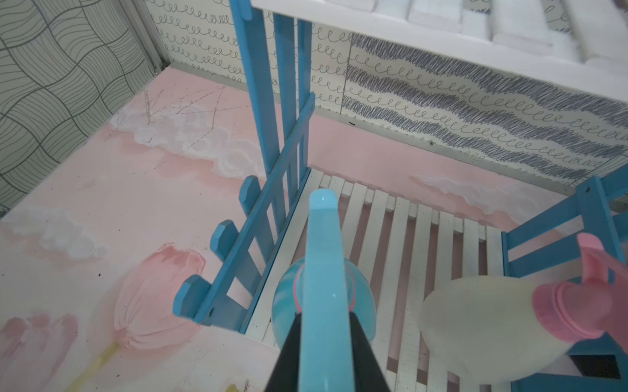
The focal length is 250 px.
**Question:** How far is the spot at pixel x=490, y=178 away from the light-blue spray bottle at x=323, y=306?
**Answer:** 434 mm.

**Question:** From the camera's point of view, is the light-blue spray bottle at x=323, y=306 or the white bottle at x=483, y=326 farther away?
**Answer:** The white bottle.

**Question:** Is the spot at pixel x=453, y=247 or is the spot at pixel x=384, y=164 the farther one from the camera?
**Answer:** The spot at pixel x=384, y=164.

